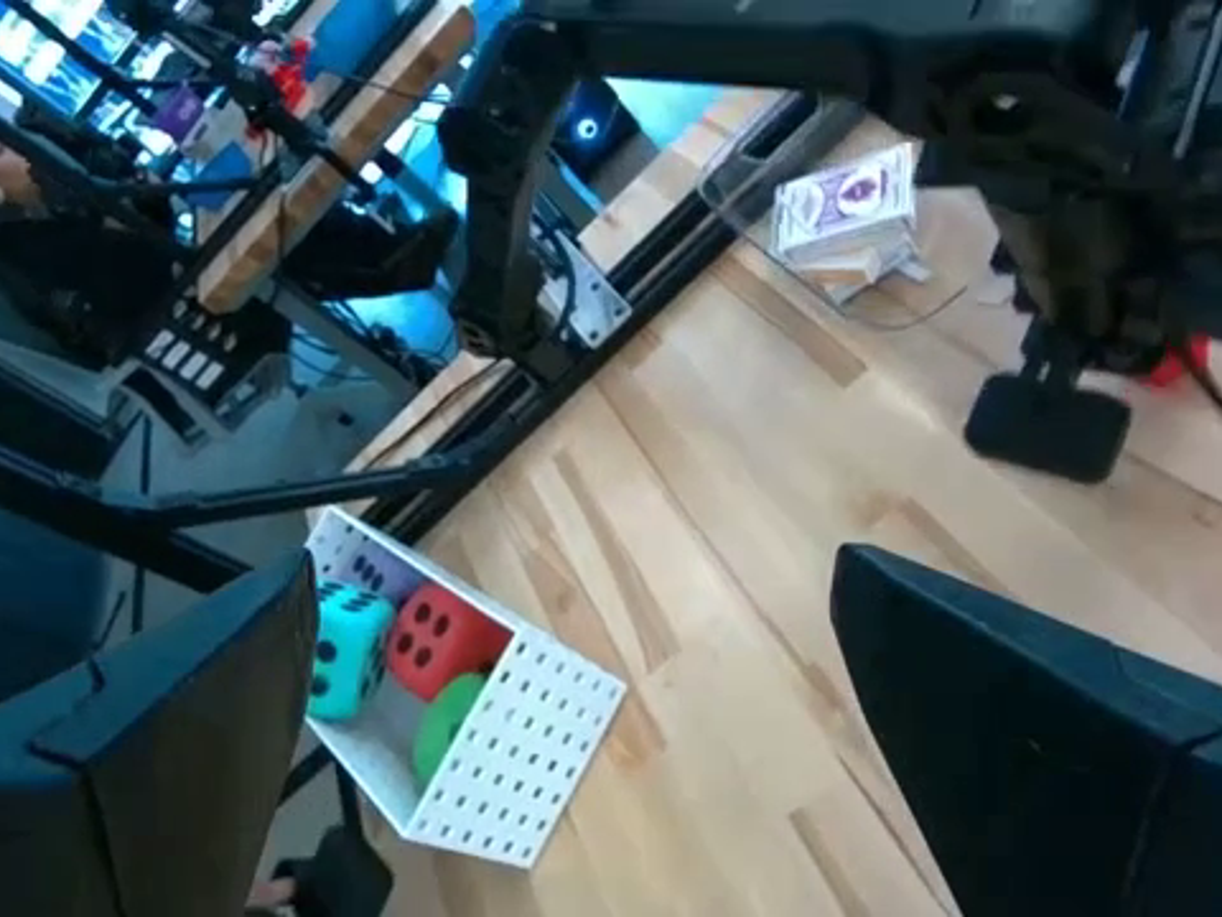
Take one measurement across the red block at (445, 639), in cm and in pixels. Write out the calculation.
Physical size ≈ 7.6 cm
Endpoints: (410, 692), (467, 607)
Size in the image = sqrt((467 - 410)^2 + (692 - 607)^2) = 102 px
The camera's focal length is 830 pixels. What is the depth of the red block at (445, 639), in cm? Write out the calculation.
Distance from the camera = focal length * physical size / size in the image = 830 * 7.6 / 102 = 61.8 cm
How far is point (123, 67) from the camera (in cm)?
239.8
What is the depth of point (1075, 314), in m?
0.37
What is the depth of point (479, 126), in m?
0.42
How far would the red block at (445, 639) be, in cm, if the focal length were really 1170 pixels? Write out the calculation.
Distance from the camera = focal length * physical size / size in the image = 1170 * 7.6 / 102 = 87.2 cm
